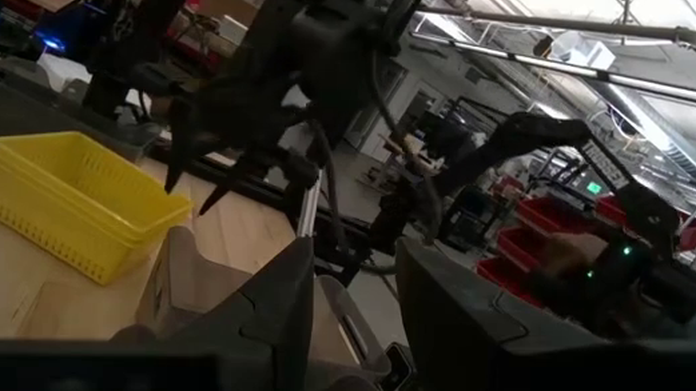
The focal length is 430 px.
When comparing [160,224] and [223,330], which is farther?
[160,224]

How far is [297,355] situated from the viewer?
0.258 feet

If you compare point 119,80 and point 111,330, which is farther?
point 119,80

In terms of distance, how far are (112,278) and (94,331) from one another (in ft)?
0.21

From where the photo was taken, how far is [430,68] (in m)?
4.60

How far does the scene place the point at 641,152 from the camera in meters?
4.58

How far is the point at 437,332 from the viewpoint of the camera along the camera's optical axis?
0.263ft

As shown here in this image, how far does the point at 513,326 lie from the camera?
64 mm

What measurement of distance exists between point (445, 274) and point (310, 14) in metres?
0.29

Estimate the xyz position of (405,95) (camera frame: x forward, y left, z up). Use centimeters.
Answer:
(461.8, -60.0, 106.6)

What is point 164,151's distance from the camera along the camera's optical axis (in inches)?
27.40

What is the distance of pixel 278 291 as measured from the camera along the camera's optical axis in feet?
0.24

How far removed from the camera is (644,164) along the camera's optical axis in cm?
458.1

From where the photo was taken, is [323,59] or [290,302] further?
[323,59]

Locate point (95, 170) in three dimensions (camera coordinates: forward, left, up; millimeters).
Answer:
(464, 283, 28)

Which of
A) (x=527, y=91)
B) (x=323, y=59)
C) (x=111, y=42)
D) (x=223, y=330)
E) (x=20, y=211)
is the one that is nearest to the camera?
(x=223, y=330)

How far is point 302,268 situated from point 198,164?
0.68m

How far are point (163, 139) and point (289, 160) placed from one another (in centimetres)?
44.2

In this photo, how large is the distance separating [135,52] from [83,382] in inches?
26.26

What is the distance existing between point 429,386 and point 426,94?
473.9 cm

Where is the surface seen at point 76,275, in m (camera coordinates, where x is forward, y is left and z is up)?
(0.372, 0.243, -0.072)

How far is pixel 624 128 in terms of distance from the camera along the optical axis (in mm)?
4596

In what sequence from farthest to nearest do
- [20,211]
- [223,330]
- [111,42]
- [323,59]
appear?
[111,42]
[20,211]
[323,59]
[223,330]
